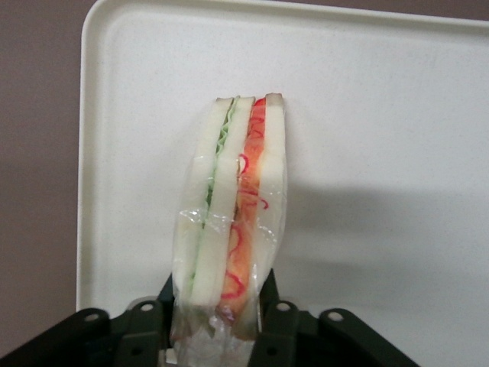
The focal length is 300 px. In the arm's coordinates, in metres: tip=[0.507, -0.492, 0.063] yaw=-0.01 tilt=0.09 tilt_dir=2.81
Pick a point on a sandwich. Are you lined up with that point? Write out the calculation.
Sandwich: at (229, 222)
Going straight down, the gripper lands at: (224, 282)
Offset right in the image ≈ 0.007 m
Offset up in the image ≈ 0.039 m
Image right, in the arm's axes = (cos(yaw), sin(yaw)) = (cos(-0.01), sin(-0.01)) = (1.000, -0.010)
Image up, in the arm's axes = (-sin(yaw), cos(yaw)) = (0.010, 1.000)
Move = offset right × image right + offset up × image up = 0.007 × (1.000, -0.010) + 0.039 × (0.010, 1.000) = (0.007, 0.039) m
Goal = tip + move = (0.507, -0.492) + (0.007, 0.039) = (0.514, -0.453) m
Distance to move = √(0.007² + 0.039²) = 0.040 m
Lined up (within 0.02 m)? 0.040 ≥ 0.02, so no
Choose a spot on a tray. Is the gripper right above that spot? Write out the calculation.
Tray: at (381, 115)
Going straight down, the gripper lands at: (224, 282)
Offset right in the image ≈ 0.100 m
Offset up in the image ≈ 0.094 m
Image right, in the arm's axes = (cos(yaw), sin(yaw)) = (cos(-0.01), sin(-0.01)) = (1.000, -0.010)
Image up, in the arm's axes = (-sin(yaw), cos(yaw)) = (0.010, 1.000)
Move = offset right × image right + offset up × image up = 0.100 × (1.000, -0.010) + 0.094 × (0.010, 1.000) = (0.101, 0.093) m
Goal = tip + move = (0.507, -0.492) + (0.101, 0.093) = (0.608, -0.399) m
Distance to move = √(0.101² + 0.093²) = 0.137 m
Lined up (within 0.02 m)? 0.137 ≥ 0.02, so no
